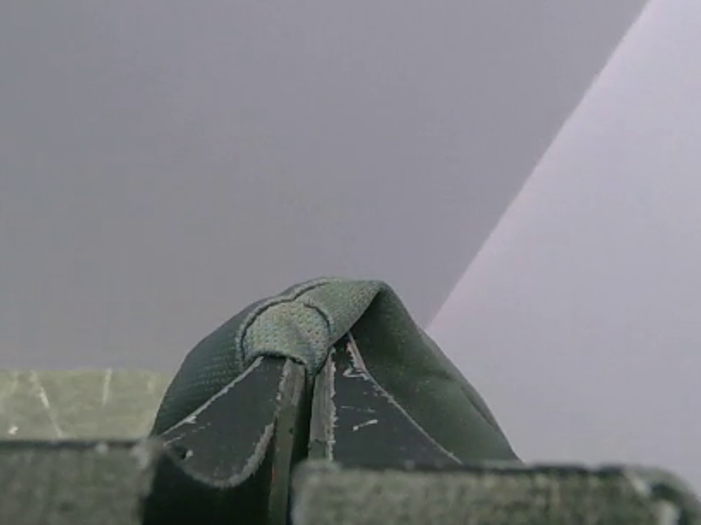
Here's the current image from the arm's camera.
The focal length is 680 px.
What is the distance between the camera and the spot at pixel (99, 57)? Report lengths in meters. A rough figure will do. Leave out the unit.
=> 0.60
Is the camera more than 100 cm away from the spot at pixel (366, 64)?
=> no
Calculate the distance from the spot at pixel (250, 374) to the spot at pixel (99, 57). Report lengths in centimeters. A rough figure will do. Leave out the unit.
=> 57
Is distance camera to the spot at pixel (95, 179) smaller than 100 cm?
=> yes
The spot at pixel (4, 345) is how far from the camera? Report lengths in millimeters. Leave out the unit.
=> 748
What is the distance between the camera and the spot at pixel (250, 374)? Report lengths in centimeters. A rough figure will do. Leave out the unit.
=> 11
